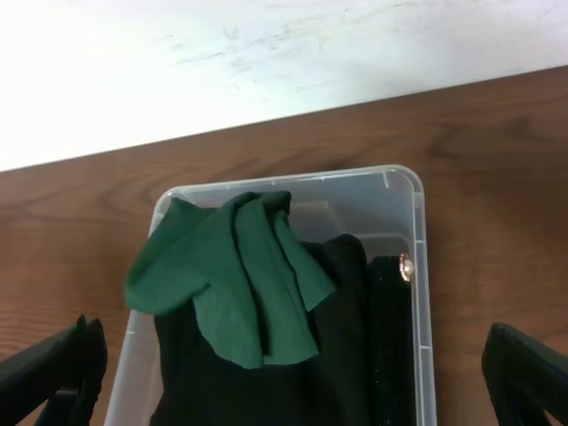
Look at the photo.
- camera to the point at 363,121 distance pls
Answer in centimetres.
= 52.8
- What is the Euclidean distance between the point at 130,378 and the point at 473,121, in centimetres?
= 48.0
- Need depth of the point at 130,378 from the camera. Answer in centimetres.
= 36.7
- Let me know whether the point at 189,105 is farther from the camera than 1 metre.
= No
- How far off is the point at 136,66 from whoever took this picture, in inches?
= 20.0
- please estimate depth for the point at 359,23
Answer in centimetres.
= 42.3
